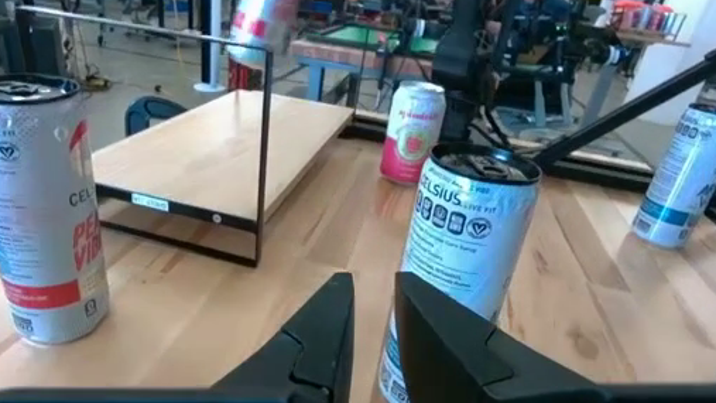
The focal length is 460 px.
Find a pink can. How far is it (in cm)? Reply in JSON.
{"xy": [418, 102], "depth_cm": 54.4}
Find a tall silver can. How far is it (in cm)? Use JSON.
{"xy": [709, 132], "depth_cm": 46.9}
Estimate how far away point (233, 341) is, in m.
0.315
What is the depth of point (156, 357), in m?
0.293
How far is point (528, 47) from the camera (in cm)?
206.2
